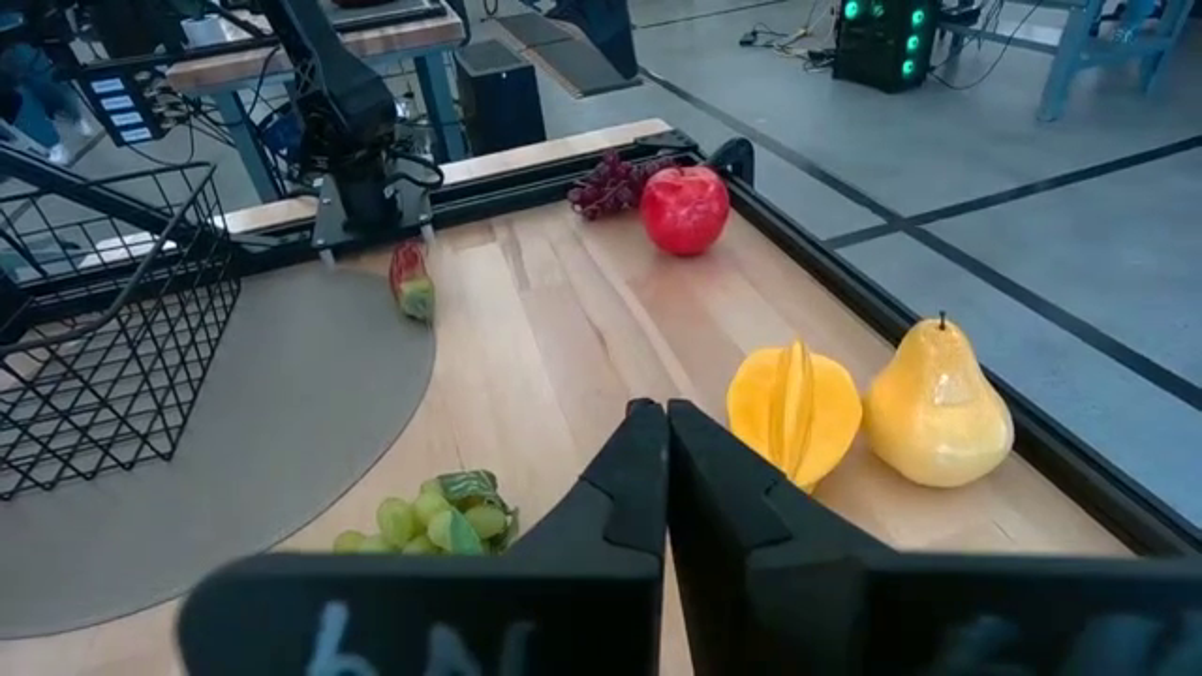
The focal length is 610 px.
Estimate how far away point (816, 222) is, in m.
2.43
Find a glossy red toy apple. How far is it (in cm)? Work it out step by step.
Position in the image: (686, 199)
Opposite edges: (641, 210), (727, 210)
Span in pixels = 727 − 641 = 86 px
Physical span ≈ 7.7 cm
Depth = focal length × physical span ÷ span in pixels = 610 × 7.7 ÷ 86 = 54.6 cm
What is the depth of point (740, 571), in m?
0.06
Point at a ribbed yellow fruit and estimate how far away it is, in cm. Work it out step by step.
Position in the image: (795, 410)
Opposite edges: (743, 365), (847, 448)
Span in pixels = √((847 − 743)² + (448 − 365)²) = 133 px
Physical span ≈ 7.5 cm
Depth = focal length × physical span ÷ span in pixels = 610 × 7.5 ÷ 133 = 34.4 cm
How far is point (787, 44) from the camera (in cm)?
445.7
